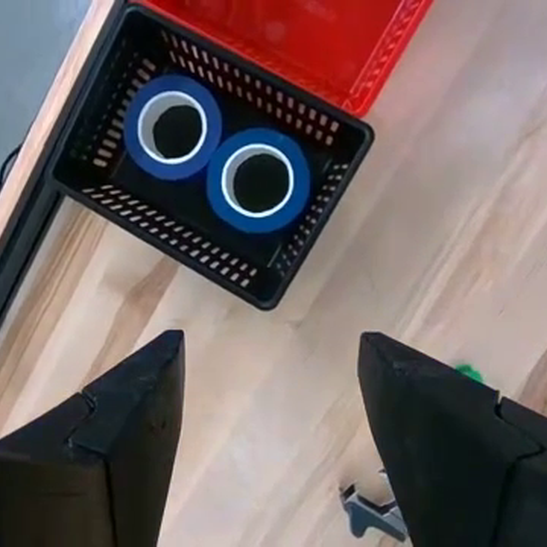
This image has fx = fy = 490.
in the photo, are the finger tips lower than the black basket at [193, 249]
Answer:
yes
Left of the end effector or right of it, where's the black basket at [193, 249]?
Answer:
left
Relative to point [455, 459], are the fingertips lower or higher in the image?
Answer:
higher
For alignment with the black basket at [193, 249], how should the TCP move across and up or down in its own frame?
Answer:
0.031 m left / 0.029 m down
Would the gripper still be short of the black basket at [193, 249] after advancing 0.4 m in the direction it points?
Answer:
no
